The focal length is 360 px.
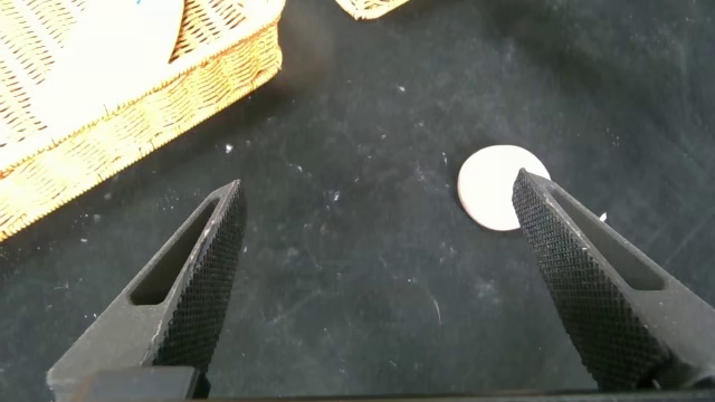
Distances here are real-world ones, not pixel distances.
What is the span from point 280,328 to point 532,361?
0.189m

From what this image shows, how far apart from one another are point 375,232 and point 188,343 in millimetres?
213

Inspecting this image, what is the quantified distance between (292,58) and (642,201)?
1.131ft

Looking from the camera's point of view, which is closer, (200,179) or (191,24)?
(200,179)

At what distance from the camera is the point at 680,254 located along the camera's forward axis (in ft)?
1.047

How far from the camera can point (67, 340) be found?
227 millimetres

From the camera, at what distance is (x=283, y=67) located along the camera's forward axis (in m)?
0.312

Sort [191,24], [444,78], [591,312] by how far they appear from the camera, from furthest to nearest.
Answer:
[444,78] > [191,24] > [591,312]

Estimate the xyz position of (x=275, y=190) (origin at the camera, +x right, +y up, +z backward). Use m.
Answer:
(-0.058, 0.007, -0.278)

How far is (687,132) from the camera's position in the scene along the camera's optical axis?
0.363 meters

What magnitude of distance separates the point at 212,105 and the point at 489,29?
27.9cm

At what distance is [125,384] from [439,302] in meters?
0.243

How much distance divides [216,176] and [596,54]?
0.398 meters

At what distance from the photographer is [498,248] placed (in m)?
0.293

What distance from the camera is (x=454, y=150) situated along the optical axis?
0.314 metres

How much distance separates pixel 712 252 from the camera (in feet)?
1.066

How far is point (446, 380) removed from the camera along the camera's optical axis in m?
0.256

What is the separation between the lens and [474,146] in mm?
318

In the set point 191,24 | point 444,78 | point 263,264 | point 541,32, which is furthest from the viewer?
point 541,32

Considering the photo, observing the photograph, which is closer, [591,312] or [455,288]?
[591,312]

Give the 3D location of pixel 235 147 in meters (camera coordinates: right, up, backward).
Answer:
(-0.091, 0.041, -0.283)

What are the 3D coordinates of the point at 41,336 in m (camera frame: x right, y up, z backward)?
(-0.195, -0.086, -0.226)

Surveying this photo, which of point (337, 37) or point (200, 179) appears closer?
point (200, 179)
